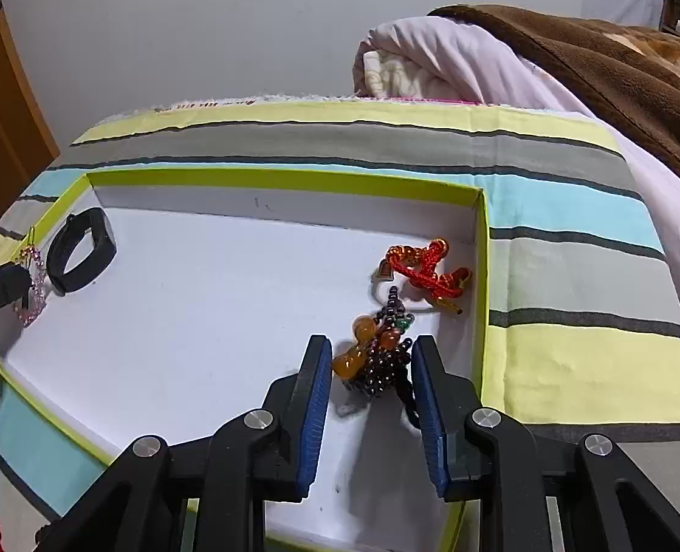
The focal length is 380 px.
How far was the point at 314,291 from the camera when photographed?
6.73 inches

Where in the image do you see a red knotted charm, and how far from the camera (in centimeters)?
(432, 272), 15.0 centimeters

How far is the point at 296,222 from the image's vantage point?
0.200 metres

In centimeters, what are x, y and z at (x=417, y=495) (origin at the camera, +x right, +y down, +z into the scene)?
(2.5, 7.5, 11.0)

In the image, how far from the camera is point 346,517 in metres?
0.108

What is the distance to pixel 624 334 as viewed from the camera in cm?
12.7

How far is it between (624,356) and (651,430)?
0.116 feet

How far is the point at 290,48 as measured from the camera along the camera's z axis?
3.395 ft

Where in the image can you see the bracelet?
(34, 290)

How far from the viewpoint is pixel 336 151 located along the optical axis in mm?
244

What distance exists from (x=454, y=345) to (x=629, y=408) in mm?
80

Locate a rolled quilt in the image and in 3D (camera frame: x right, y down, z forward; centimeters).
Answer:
[432, 53], at (12.0, -29.6, 42.4)

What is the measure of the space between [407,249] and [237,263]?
0.087 m

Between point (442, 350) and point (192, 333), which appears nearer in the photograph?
point (442, 350)

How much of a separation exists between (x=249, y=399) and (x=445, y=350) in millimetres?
80

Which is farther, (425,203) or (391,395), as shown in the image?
(425,203)

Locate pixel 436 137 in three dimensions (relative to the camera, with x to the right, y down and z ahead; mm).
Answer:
(66, -95, 239)

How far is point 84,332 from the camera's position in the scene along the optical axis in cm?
17.3

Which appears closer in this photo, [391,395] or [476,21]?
[391,395]

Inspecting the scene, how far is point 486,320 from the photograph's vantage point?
113 millimetres
